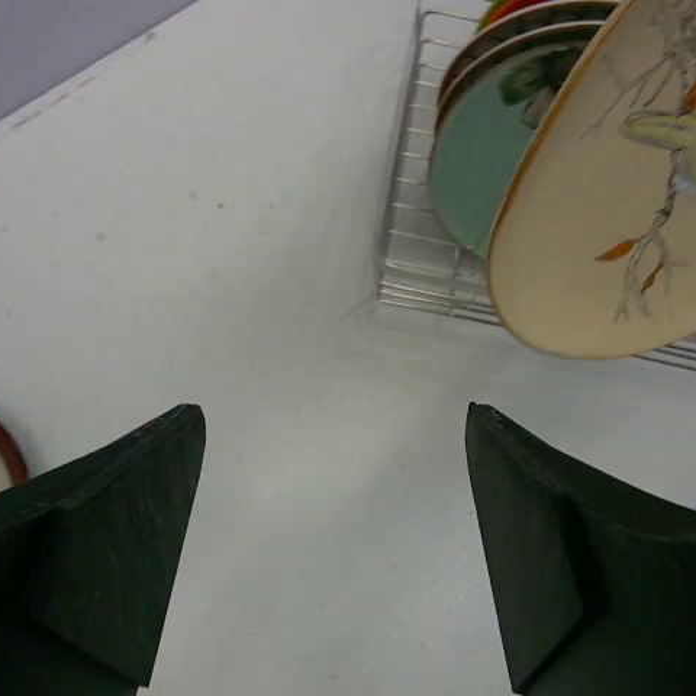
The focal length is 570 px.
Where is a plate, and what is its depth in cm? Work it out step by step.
Pixel: (487, 129)
Edges: (445, 226), (544, 29)
Size in pixels = √((544 - 445)² + (226 - 29)²) = 220 px
Real size ≈ 15.9 cm
Distance = focal length · real size / size in pixels = 570 · 15.9 / 220 = 41.2 cm
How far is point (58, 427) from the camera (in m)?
0.436
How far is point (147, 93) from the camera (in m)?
0.553
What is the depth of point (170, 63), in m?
0.569
